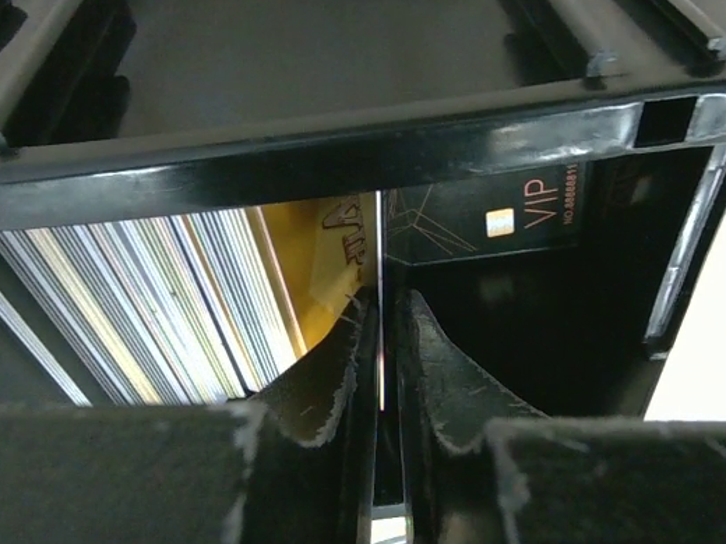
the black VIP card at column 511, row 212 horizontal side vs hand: right
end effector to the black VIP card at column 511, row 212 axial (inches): 1.6
